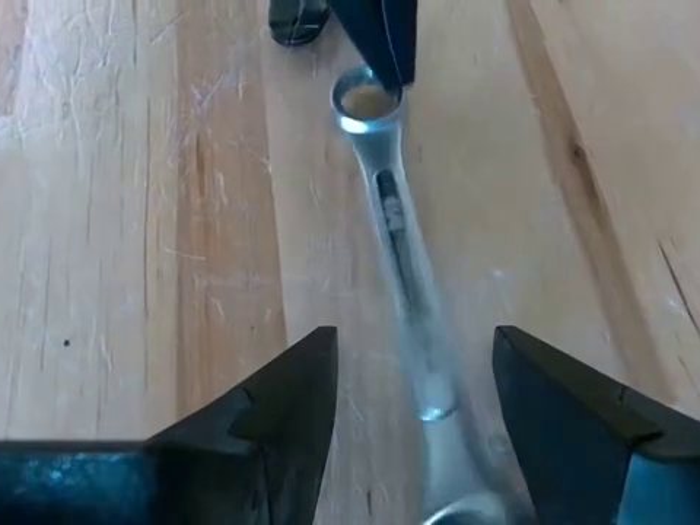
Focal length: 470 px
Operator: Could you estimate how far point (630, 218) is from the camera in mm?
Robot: 115 millimeters
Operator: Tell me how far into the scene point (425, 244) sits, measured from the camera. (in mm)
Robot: 123 millimeters
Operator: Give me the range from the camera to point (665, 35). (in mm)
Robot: 132 millimeters
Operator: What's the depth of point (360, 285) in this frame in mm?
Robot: 122 millimeters
